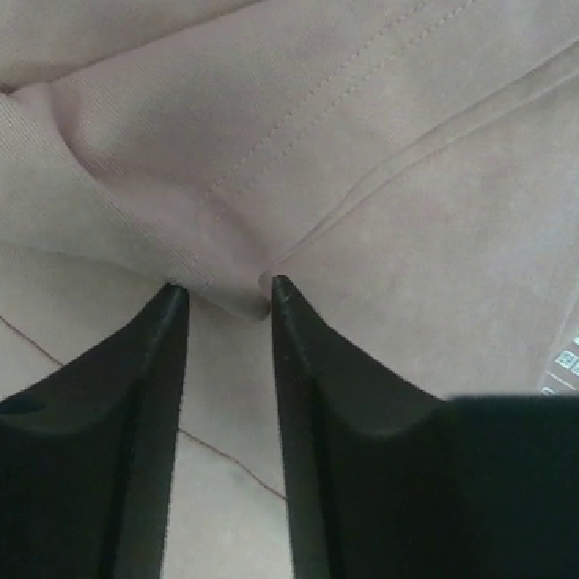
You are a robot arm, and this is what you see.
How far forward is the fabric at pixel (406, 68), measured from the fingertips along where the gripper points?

39 millimetres.

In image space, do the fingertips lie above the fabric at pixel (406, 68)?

No.

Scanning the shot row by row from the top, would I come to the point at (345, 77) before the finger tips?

Yes.

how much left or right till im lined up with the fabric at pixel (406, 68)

Right: 42 millimetres.

